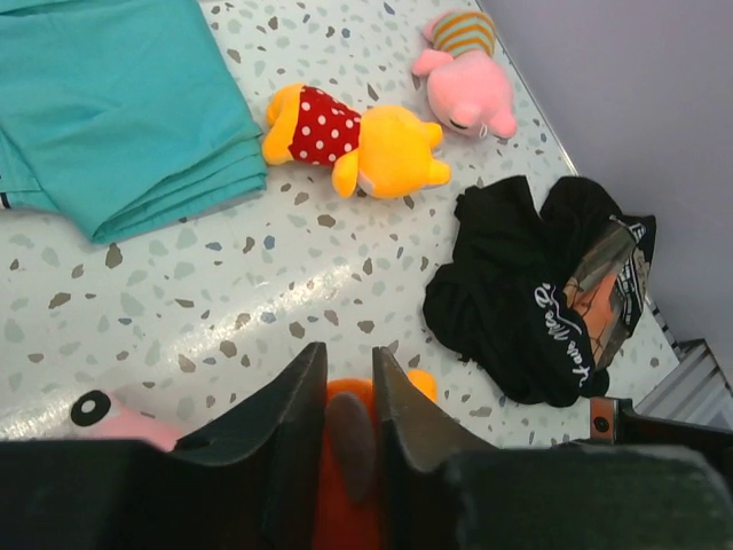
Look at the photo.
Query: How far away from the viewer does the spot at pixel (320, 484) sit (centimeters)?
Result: Roughly 12 cm.
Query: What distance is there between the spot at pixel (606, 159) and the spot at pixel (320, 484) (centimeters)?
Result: Roughly 73 cm.
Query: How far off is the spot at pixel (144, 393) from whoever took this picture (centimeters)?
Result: Roughly 40 cm.
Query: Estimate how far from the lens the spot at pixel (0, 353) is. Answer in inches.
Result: Roughly 15 in.
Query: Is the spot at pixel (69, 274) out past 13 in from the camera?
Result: Yes.
